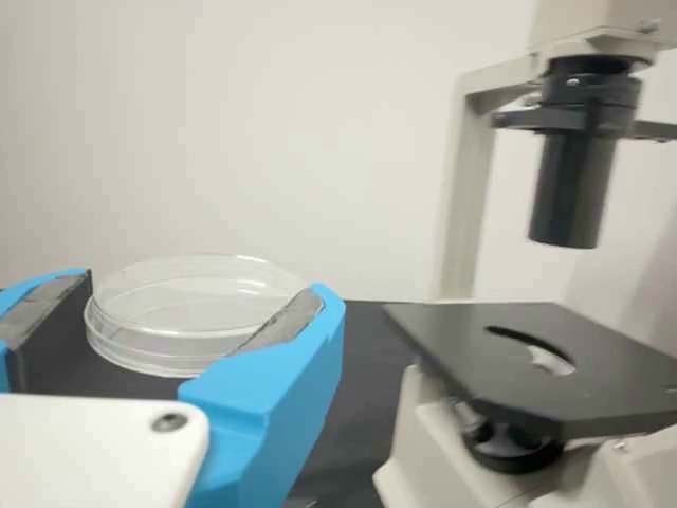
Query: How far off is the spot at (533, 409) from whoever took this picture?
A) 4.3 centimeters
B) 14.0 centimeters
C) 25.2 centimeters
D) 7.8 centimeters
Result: C
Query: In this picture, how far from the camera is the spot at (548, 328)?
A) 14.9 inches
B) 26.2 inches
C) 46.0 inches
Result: A
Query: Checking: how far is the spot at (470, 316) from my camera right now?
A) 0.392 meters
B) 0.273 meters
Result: A
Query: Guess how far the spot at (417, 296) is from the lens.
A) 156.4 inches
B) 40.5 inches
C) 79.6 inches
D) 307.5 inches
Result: B
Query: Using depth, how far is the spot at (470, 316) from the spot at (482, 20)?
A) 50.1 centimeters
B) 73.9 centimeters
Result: B
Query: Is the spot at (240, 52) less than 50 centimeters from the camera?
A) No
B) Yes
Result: A
